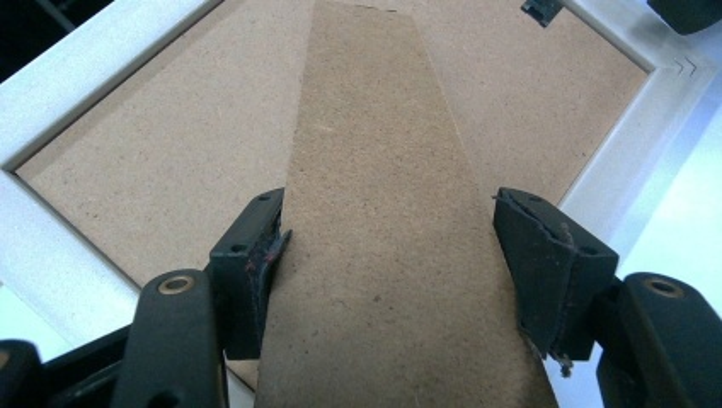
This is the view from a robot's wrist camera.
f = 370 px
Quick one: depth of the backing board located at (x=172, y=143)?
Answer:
About 0.148 m from the camera.
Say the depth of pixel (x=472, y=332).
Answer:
About 0.076 m from the camera.
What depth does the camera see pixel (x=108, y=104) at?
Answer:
The depth is 0.149 m.
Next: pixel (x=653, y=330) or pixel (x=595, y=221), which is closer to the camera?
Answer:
Pixel (x=653, y=330) is closer to the camera.
